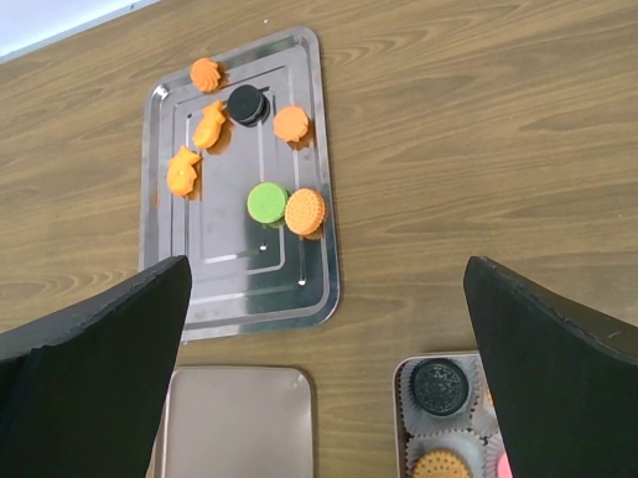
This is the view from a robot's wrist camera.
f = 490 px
Input: Camera distance of the black cookie @ (437, 384)?
Output: 41.5 cm
Input: Camera distance of pixel (229, 115)?
Output: 57.6 cm
Input: Camera distance of pixel (69, 88)?
Output: 75.0 cm
Input: Camera distance of pixel (455, 56)?
Output: 48.6 cm
Input: Camera distance of pixel (601, 448)?
Output: 7.9 cm
Input: Camera distance of pixel (462, 211)?
Output: 45.2 cm
Input: Determine the distance from pixel (58, 53) to the black cookie @ (437, 384).
Output: 77.3 cm
